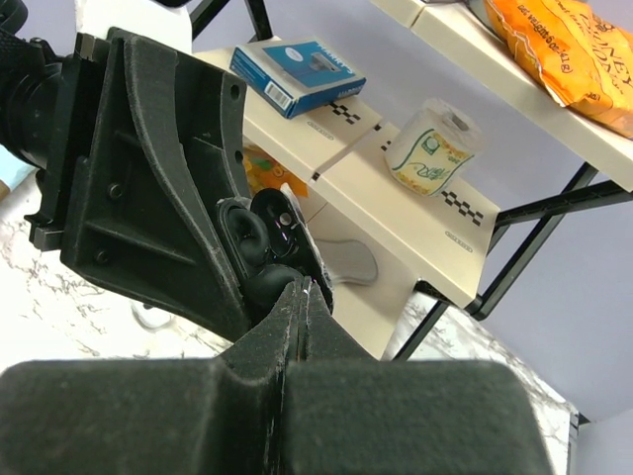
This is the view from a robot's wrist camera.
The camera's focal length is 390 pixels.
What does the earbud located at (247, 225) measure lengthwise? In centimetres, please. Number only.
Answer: 2.5
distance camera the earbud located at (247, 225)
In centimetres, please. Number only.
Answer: 16.6
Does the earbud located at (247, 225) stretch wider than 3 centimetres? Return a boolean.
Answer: False
